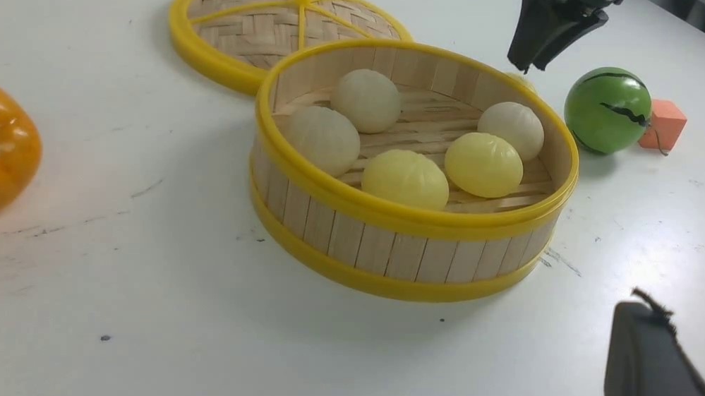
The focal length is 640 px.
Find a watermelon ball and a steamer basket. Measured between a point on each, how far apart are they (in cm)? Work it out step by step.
Watermelon ball: at (609, 100), depth ~ 54.1 cm
Steamer basket: at (402, 252), depth ~ 36.2 cm
Difference across the image ~ 19.7 cm
Depth difference = 54.1 - 36.2 = 17.9 cm
Distance = sqrt(difference across the image**2 + depth difference**2) = sqrt(19.7**2 + 17.9**2) = 26.6 cm
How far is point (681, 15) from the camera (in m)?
1.481
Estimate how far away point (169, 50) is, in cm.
54.1
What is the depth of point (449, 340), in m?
0.370
